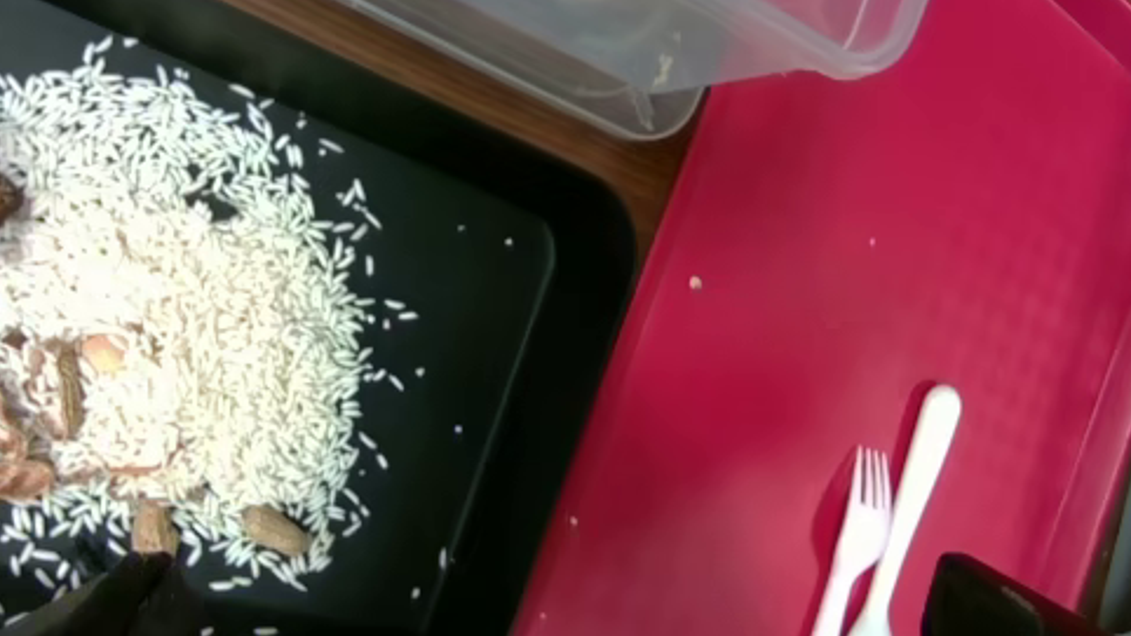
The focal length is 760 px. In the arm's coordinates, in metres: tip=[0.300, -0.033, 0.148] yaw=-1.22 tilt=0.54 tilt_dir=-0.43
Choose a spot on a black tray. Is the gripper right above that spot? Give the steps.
Black tray: pixel (522, 301)
Going straight down, the gripper lands at: (365, 392)
Gap right in the picture: about 0.052 m
Gap up in the picture: about 0.028 m
Picture right, in the arm's axes = (cos(yaw), sin(yaw)) = (cos(-1.22), sin(-1.22)) = (0.344, -0.939)
Picture up, in the arm's axes = (-sin(yaw), cos(yaw)) = (0.939, 0.344)
Move = gap right * picture right + gap up * picture up = 0.052 * (0.344, -0.939) + 0.028 * (0.939, 0.344) = (0.044, -0.039) m
New position = tip + move = (0.300, -0.033) + (0.044, -0.039) = (0.344, -0.072) m
Distance to move = sqrt(0.044^2 + (-0.039)^2) = 0.059 m
Lined up (within 0.02 m)? 0.059 >= 0.02, so no
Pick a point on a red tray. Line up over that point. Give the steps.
Red tray: pixel (939, 217)
Going straight down, the gripper lands at: (365, 392)
Gap right in the picture: about 0.248 m
Gap up in the picture: about 0.063 m
Picture right, in the arm's axes = (cos(yaw), sin(yaw)) = (cos(-1.22), sin(-1.22)) = (0.344, -0.939)
Picture up, in the arm's axes = (-sin(yaw), cos(yaw)) = (0.939, 0.344)
Move = gap right * picture right + gap up * picture up = 0.248 * (0.344, -0.939) + 0.063 * (0.939, 0.344) = (0.144, -0.211) m
New position = tip + move = (0.300, -0.033) + (0.144, -0.211) = (0.444, -0.244) m
Distance to move = sqrt(0.144^2 + (-0.211)^2) = 0.255 m
Lined up to begin with (within 0.02 m)? 0.255 >= 0.02, so no
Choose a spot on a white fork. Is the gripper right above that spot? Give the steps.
White fork: pixel (867, 524)
Going straight down, the gripper lands at: (365, 392)
Gap right in the picture: about 0.211 m
Gap up in the picture: about -0.070 m
Picture right, in the arm's axes = (cos(yaw), sin(yaw)) = (cos(-1.22), sin(-1.22)) = (0.344, -0.939)
Picture up, in the arm's axes = (-sin(yaw), cos(yaw)) = (0.939, 0.344)
Move = gap right * picture right + gap up * picture up = 0.211 * (0.344, -0.939) + (-0.070) * (0.939, 0.344) = (0.007, -0.222) m
New position = tip + move = (0.300, -0.033) + (0.007, -0.222) = (0.307, -0.255) m
Distance to move = sqrt(0.007^2 + (-0.222)^2) = 0.222 m
Lined up (within 0.02 m)? 0.222 >= 0.02, so no
